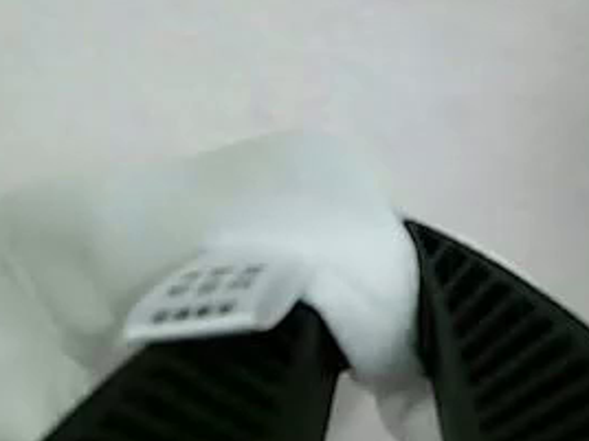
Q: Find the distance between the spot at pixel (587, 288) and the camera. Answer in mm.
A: 258
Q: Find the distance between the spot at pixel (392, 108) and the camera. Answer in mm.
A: 264
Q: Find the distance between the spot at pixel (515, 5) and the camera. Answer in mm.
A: 250
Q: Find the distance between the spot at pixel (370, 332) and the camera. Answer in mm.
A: 125
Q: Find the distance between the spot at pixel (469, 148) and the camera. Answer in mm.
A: 261
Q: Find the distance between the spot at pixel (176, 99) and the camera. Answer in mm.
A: 281
